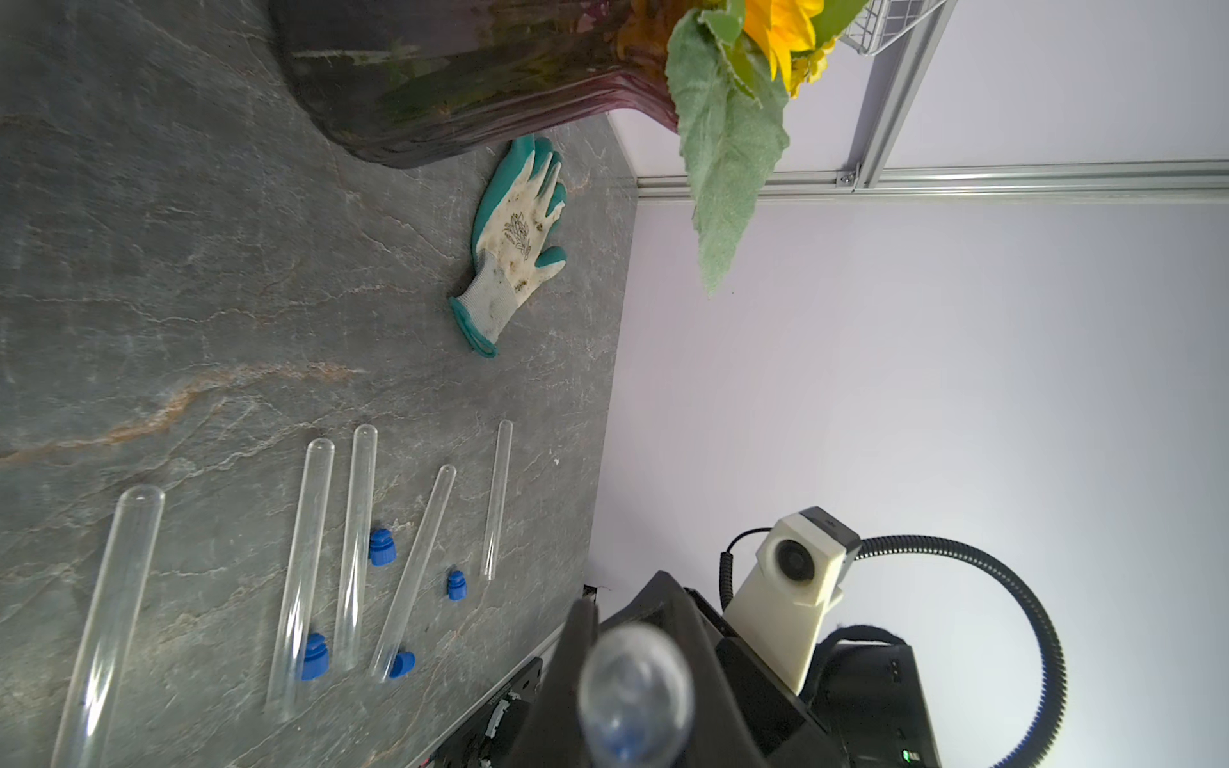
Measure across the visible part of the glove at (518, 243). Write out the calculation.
Physical size ~ 20.9 cm
Edge pixels: (483, 356), (550, 143)
Size in the image = sqrt((550 - 483)**2 + (356 - 143)**2) = 223 px
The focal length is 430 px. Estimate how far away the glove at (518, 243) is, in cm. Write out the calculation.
Distance from the camera = focal length * physical size / size in the image = 430 * 20.9 / 223 = 40.3 cm
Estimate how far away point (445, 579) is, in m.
0.385
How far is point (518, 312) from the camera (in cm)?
45.3
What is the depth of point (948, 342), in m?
0.674
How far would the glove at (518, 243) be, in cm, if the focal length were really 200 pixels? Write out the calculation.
Distance from the camera = focal length * physical size / size in the image = 200 * 20.9 / 223 = 18.7 cm
